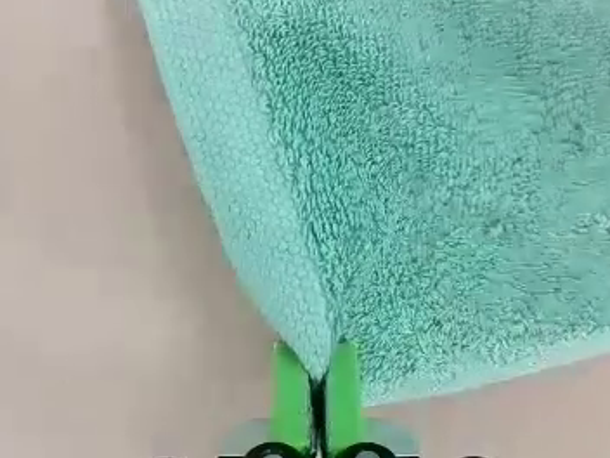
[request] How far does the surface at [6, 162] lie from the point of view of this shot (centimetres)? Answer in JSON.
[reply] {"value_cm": 15.7}
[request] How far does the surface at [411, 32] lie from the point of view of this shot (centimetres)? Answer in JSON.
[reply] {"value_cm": 13.5}
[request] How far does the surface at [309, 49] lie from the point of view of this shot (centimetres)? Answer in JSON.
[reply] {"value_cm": 13.5}
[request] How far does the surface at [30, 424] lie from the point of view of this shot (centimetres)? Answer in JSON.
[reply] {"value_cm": 19.0}
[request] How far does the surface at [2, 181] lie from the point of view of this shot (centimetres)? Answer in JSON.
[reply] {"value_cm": 15.9}
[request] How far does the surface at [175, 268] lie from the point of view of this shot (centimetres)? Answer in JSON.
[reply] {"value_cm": 17.0}
